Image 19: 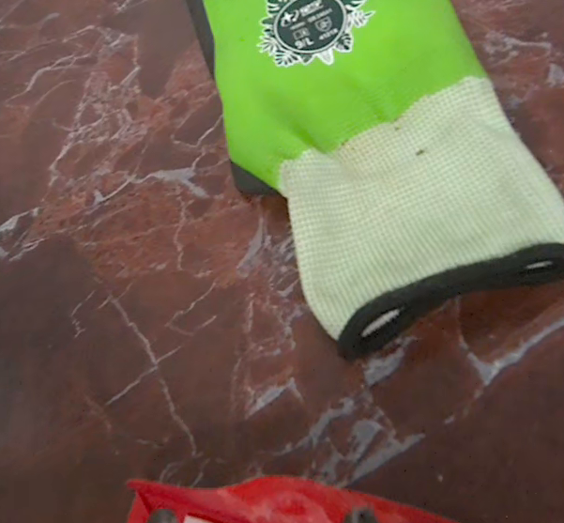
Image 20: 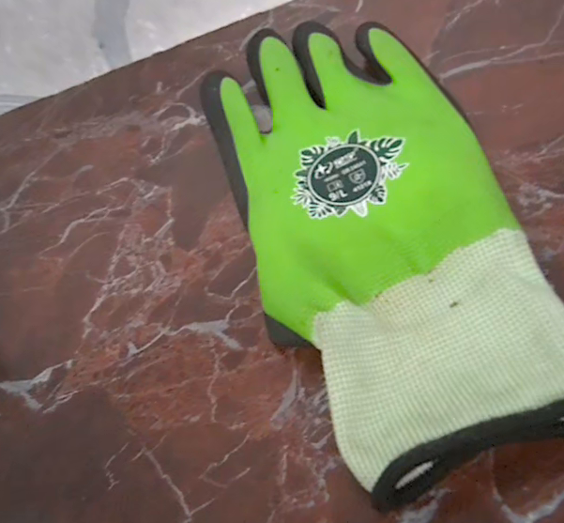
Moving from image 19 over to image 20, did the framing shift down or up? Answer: up
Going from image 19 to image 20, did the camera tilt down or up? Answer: up
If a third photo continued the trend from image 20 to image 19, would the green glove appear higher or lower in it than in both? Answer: higher
